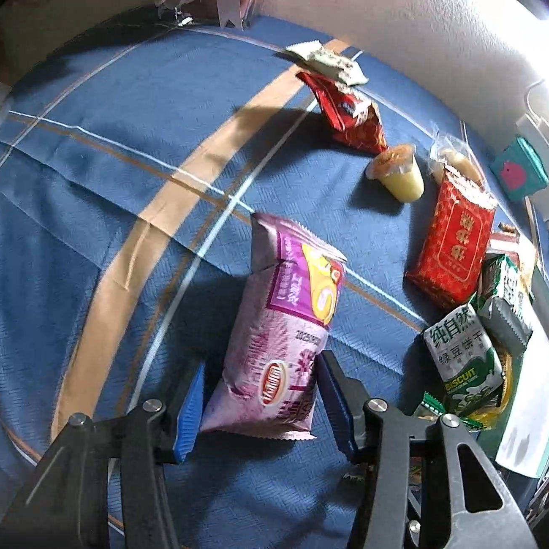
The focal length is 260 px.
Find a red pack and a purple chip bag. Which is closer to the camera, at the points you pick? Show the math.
Red pack: at (453, 245), depth ≈ 15.2 cm
Purple chip bag: at (284, 330), depth ≈ 10.2 cm
Compare the depths: 10.2 < 15.2
Answer: purple chip bag
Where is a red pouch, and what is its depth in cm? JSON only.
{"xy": [351, 114], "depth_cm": 13.7}
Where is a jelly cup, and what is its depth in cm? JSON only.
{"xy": [398, 175], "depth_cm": 14.9}
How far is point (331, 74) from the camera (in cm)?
19.9
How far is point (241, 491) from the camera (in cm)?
11.3
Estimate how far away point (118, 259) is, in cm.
13.0
